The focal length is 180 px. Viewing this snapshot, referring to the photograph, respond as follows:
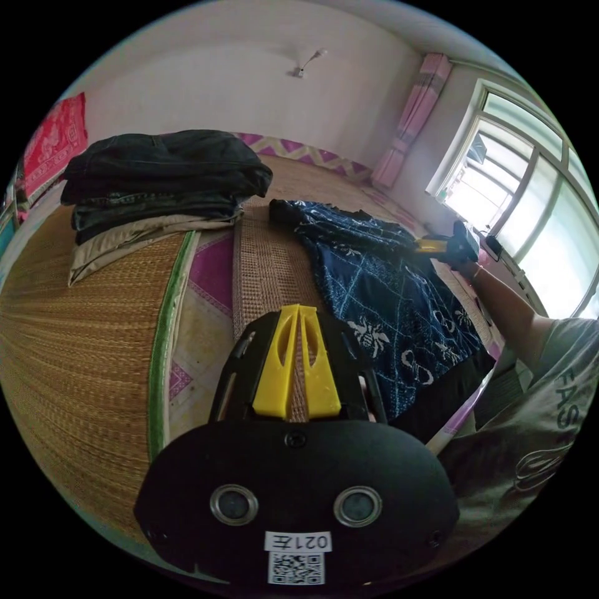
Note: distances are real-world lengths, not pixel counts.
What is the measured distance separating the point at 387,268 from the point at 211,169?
50.7 cm

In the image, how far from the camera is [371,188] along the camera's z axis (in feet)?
5.458

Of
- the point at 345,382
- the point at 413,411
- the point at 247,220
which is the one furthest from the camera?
the point at 247,220

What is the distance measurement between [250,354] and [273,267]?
0.290m

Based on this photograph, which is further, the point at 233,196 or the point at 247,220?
the point at 247,220

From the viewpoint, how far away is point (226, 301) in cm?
29.0

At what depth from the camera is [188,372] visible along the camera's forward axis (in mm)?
202

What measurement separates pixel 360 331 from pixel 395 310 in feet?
0.445

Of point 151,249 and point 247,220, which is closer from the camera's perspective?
point 151,249

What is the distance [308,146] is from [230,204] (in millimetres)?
1907

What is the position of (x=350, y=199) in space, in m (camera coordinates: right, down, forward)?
(0.283, -0.636, 0.933)

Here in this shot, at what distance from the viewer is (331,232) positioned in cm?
45.2

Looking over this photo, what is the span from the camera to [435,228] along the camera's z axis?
1.328 meters

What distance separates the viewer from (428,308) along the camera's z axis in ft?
1.445

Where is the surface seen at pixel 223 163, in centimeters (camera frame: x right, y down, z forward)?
(-16.2, -28.7, 26.5)

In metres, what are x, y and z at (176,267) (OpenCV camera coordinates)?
(-0.224, -0.067, 0.262)

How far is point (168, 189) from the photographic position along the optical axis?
23.9 centimetres

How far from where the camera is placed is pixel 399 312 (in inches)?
15.14

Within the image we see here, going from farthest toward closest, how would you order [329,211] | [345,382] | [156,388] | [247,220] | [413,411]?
1. [329,211]
2. [247,220]
3. [413,411]
4. [156,388]
5. [345,382]

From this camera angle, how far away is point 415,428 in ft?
0.710

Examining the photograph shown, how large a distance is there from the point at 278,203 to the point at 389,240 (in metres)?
0.397

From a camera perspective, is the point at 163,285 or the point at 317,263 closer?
the point at 163,285

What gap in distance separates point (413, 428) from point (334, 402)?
0.283 m
